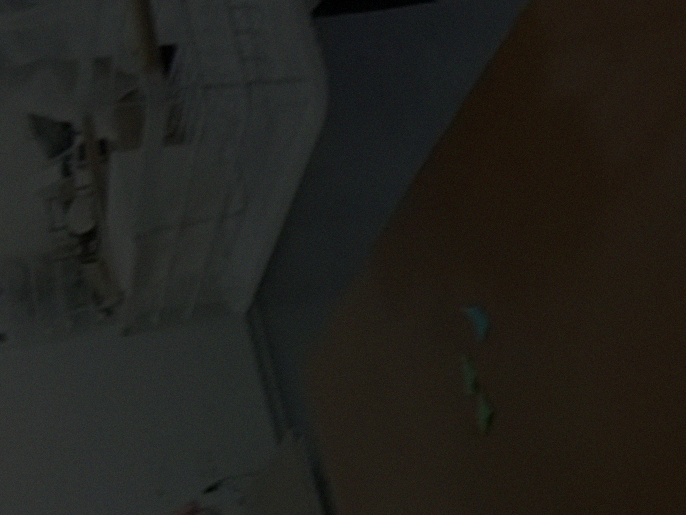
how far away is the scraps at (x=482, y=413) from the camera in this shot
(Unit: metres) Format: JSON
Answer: {"estimate_m": 0.791}
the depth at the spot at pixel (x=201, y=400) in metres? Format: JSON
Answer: {"estimate_m": 5.175}
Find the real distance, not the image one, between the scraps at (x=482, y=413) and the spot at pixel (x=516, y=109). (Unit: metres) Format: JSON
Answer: {"estimate_m": 0.268}
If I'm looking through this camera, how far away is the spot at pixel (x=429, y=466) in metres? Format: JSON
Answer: {"estimate_m": 0.950}
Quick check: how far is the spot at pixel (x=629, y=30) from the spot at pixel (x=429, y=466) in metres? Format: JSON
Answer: {"estimate_m": 0.559}
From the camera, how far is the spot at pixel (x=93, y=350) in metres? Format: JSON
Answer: {"estimate_m": 5.097}
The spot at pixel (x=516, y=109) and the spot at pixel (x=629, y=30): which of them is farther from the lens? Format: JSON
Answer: {"estimate": "spot at pixel (x=516, y=109)"}
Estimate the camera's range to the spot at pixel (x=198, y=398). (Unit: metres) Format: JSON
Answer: {"estimate_m": 5.176}
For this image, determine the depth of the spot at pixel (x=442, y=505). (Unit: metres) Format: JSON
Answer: {"estimate_m": 0.928}
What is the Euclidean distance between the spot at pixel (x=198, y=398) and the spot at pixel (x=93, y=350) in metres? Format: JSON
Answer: {"estimate_m": 0.639}
